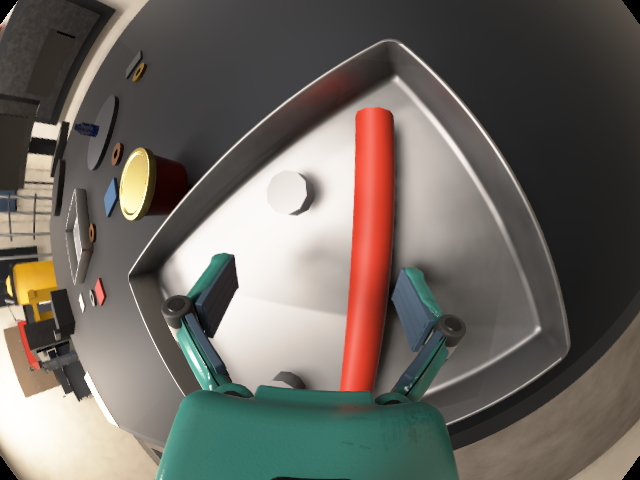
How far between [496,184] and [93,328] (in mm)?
873

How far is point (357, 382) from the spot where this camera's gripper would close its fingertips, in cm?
8.1

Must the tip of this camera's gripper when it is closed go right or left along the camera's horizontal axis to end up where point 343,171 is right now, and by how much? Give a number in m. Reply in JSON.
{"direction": "right", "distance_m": 0.018}

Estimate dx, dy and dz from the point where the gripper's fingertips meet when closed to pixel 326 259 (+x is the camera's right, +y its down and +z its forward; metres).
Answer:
(0.006, -0.008, 0.033)

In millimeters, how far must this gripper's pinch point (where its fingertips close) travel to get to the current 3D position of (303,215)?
55

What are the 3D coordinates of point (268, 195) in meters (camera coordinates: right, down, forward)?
(-0.037, -0.032, 0.162)

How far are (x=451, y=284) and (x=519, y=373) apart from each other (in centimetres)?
8.7

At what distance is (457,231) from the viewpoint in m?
0.137

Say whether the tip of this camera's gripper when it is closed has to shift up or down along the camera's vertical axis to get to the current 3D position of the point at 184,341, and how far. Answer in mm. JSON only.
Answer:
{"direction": "down", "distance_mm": 19}

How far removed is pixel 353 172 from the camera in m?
0.157

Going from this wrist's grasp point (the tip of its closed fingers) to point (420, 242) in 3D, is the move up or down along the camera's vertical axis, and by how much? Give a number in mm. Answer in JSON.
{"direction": "up", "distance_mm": 21}

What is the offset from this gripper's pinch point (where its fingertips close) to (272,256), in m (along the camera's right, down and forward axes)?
(-0.036, -0.009, 0.047)

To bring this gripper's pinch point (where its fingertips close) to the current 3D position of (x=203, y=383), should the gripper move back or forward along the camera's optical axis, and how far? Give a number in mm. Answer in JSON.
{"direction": "back", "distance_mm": 71}

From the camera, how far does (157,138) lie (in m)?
0.238

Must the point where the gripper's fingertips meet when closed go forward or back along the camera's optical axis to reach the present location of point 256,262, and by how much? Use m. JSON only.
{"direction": "forward", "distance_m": 0.052}

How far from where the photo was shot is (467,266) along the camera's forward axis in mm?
135

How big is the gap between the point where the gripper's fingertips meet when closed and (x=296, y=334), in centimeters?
7.3

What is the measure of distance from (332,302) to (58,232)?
129.8 cm

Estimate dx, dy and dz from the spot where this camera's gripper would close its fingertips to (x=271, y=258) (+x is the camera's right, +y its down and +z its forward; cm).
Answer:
(-3.7, -0.7, 4.7)

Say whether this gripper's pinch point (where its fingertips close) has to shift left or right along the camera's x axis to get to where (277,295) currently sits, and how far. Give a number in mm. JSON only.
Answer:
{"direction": "left", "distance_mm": 33}
